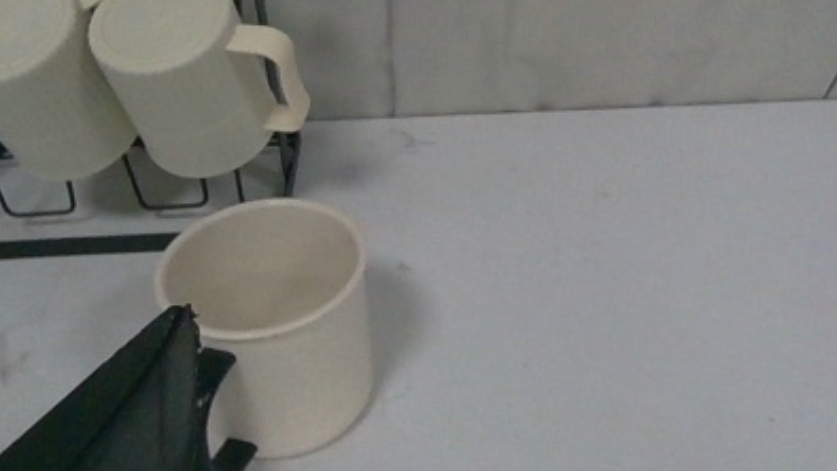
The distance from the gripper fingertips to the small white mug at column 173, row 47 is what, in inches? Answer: approximately 14.0 in
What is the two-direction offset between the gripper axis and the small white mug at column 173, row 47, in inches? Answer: left 5.6 in, then down 4.3 in
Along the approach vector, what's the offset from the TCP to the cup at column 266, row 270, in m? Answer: approximately 0.262 m
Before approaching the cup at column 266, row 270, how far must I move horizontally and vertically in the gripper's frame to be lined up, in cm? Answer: left 9.9 cm, then down 21.6 cm
